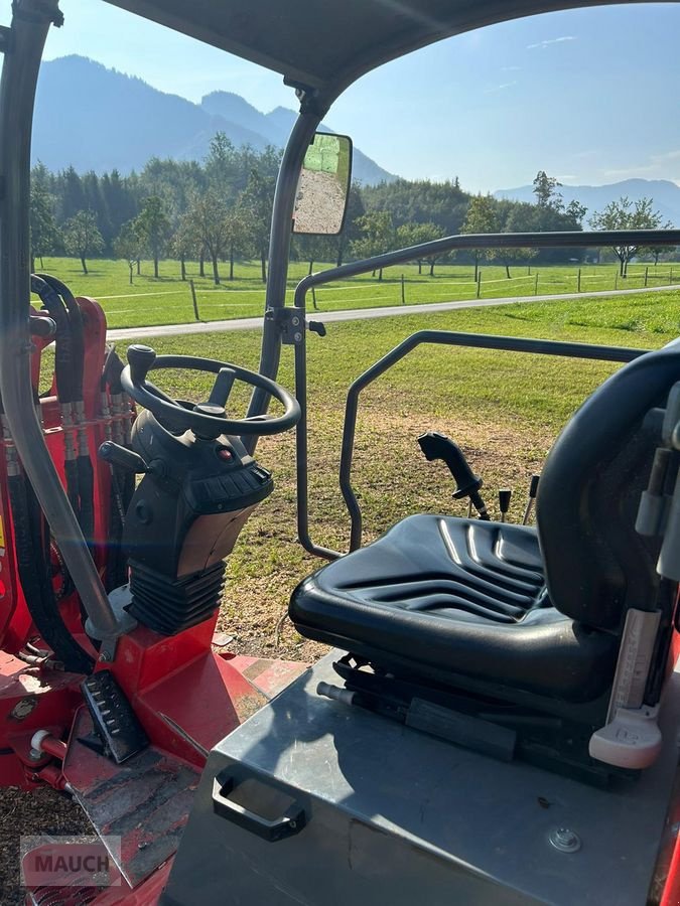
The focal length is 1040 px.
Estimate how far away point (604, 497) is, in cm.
133.2
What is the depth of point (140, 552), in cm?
188.5
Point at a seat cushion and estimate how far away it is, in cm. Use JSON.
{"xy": [456, 608], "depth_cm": 167.4}
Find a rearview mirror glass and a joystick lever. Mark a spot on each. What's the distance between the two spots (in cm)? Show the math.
Rearview mirror glass: at (323, 185), depth: about 223.3 cm
Joystick lever: at (455, 467), depth: about 220.6 cm
Offset in the image plane: about 66.8 cm
Depth offset = 223.3 - 220.6 = 2.7 cm
Straight-line distance = sqrt(offset in the image plane^2 + depth offset^2) = sqrt(66.8^2 + 2.7^2) = 66.9 cm
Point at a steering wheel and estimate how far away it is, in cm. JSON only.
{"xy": [214, 404], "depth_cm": 187.9}
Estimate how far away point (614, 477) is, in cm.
132.4
